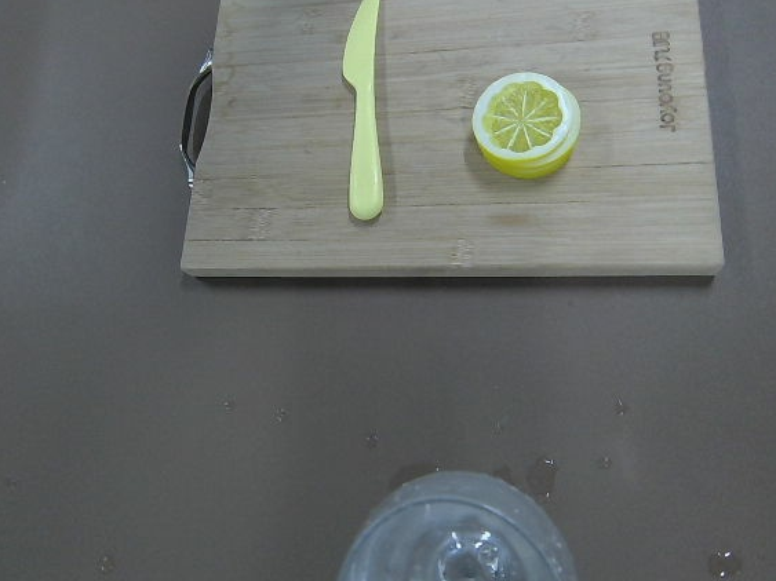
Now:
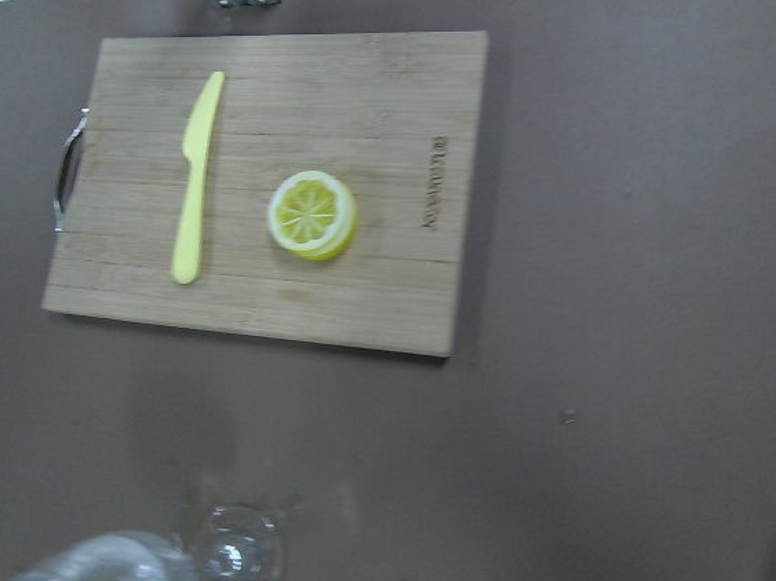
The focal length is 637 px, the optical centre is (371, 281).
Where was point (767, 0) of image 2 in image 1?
out of view
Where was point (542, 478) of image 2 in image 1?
out of view
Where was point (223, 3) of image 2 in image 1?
out of view
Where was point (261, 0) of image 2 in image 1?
out of view
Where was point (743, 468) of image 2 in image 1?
out of view
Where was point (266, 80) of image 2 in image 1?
out of view
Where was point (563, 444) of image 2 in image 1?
out of view
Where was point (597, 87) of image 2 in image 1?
out of view
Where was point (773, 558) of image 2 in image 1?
out of view
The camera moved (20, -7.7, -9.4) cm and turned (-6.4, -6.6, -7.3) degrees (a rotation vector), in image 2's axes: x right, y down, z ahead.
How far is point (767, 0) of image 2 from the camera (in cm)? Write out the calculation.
In image 1: out of view, so can't triangulate
Depth by eye: about 44.7 cm
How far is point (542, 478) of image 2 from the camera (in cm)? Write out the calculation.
In image 1: out of view, so can't triangulate
Depth by eye: about 41.6 cm
